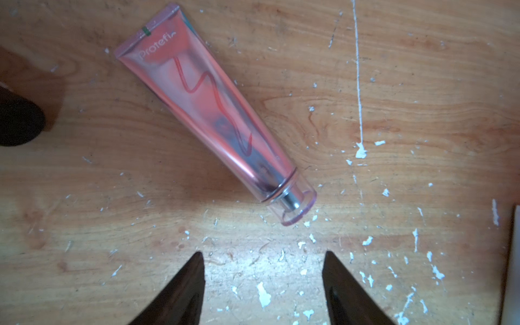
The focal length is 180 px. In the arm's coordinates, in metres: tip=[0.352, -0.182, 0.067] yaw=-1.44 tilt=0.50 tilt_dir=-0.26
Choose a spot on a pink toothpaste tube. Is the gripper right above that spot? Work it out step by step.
Pink toothpaste tube: pixel (235, 141)
Going straight down, the gripper lands at: (248, 226)
Offset right in the image ≈ -0.011 m
Offset up in the image ≈ 0.061 m
Image right, in the arm's axes = (cos(yaw), sin(yaw)) = (cos(-1.44), sin(-1.44)) = (0.130, -0.991)
Image up, in the arm's axes = (-sin(yaw), cos(yaw)) = (0.991, 0.130)
Move = offset right × image right + offset up × image up = -0.011 × (0.130, -0.991) + 0.061 × (0.991, 0.130) = (0.059, 0.019) m
Goal = tip + move = (0.352, -0.182) + (0.059, 0.019) = (0.411, -0.163) m
Length of the move = √(0.059² + 0.019²) = 0.062 m
Lined up (within 0.02 m)? 0.062 ≥ 0.02, so no
